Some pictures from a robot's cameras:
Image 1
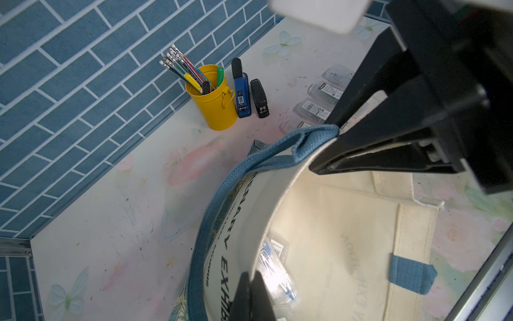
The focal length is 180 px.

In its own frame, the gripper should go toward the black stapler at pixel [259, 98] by 2.1 cm right and 3.7 cm up.
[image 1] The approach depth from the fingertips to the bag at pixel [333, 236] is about 11.5 cm.
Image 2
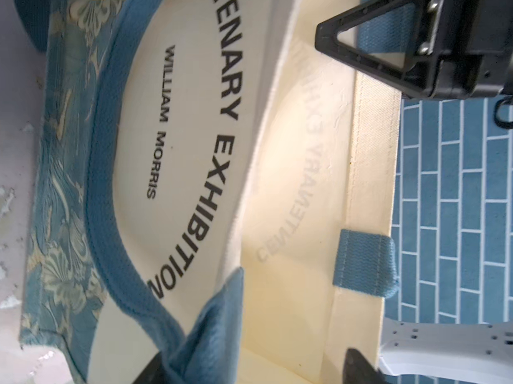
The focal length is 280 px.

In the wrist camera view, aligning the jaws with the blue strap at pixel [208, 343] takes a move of 1.4 cm left and 1.8 cm up.
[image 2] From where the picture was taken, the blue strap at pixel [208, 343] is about 7.8 cm away.
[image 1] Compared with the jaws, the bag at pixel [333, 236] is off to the right.
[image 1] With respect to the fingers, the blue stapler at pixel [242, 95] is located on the left.
